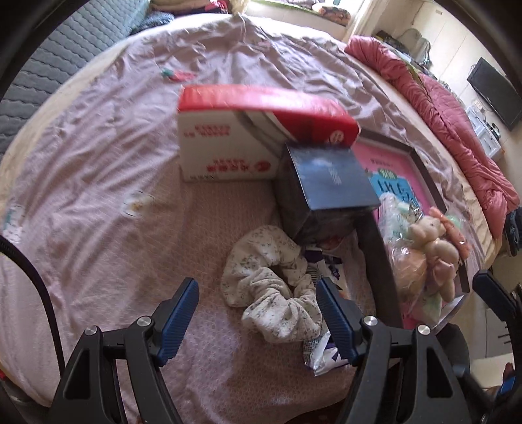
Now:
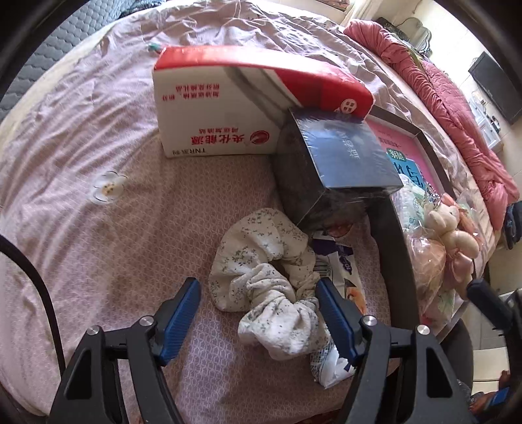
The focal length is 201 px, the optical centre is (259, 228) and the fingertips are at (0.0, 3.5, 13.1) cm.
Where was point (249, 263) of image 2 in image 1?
[253, 267]
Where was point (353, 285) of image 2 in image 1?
[340, 289]
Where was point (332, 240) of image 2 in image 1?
[319, 251]
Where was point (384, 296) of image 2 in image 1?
[370, 299]
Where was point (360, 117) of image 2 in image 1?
[348, 146]
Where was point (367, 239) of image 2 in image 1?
[354, 250]
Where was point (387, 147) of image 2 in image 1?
[378, 167]
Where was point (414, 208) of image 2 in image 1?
[398, 222]
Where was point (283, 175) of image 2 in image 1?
[282, 197]
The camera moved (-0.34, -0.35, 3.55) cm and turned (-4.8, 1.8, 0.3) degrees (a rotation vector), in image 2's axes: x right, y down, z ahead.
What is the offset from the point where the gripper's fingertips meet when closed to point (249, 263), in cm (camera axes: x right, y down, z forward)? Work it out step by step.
Same point in image 1: (253, 267)
Lens distortion: small
With the camera's turn undone = (253, 267) rotated by (4.8, -1.8, -0.3) degrees = (247, 250)
Parallax in y = 250 - 263 = -13 px
Pixels from centre = 250 - 228 = 22 px
Depth = (focal length * move down - pixels from centre * move ahead) / parallax = (201 * (-0.35) - 22 * 3.55) / (-13) = (-70.35 - 78.1) / (-13) = -148.45 / (-13) = 11.4 cm
Right of the camera = (x - centre x) * depth / focal length = (249 - 259) * 11.4 / 201 = -0.6 cm
Down from the camera = (y - centre y) * depth / focal length = (263 - 228) * 11.4 / 201 = 2.0 cm
From the fingertips = (right, down, depth) - fingertips = (-0.6, 2.0, 11.4) - (0.0, 3.5, 13.1) = (-0.6, -1.5, -1.7) cm
Between the fingers? no
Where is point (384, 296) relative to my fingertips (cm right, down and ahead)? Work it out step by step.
Same point in image 1: (370, 299)
Lens distortion: too large to triangulate
Depth by eye ~ 14.8 cm
Right of the camera ~ 11.3 cm
Down from the camera ~ 6.2 cm
From the fingertips = (right, down, depth) - fingertips = (11.3, 6.2, 14.8) - (0.0, 3.5, 13.1) = (11.3, 2.7, 1.7) cm
Between the fingers? no
